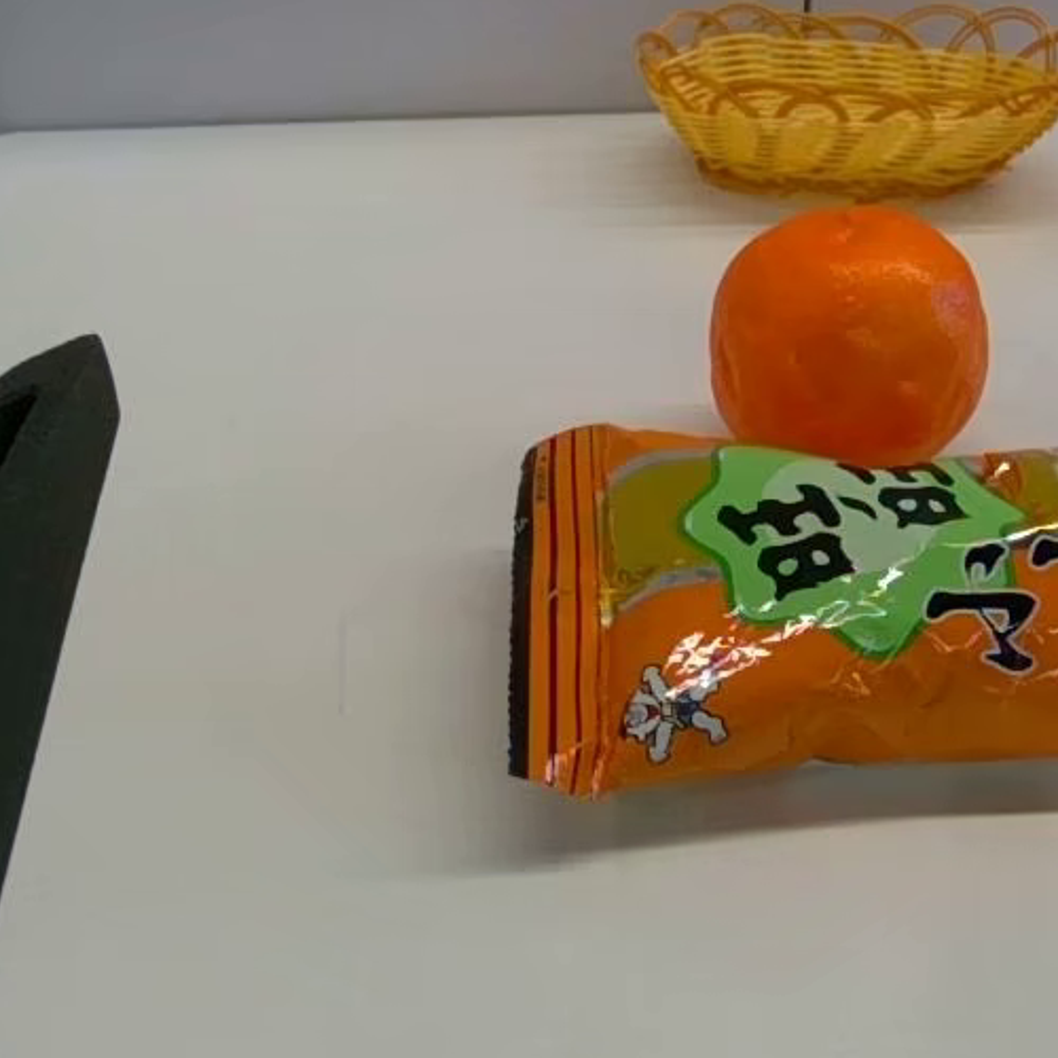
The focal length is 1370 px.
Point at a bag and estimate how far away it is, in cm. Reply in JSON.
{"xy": [887, 614], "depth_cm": 28.2}
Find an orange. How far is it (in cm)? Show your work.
Location: (845, 329)
Endpoints: (709, 335), (989, 335)
Size in pixels = 989 - 709 = 280 px
Real size: about 7.3 cm
Depth = focal length * real size / size in pixels = 1370 * 7.3 / 280 = 35.7 cm
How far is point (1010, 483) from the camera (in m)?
0.31
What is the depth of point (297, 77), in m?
0.64
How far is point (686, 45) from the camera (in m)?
0.64
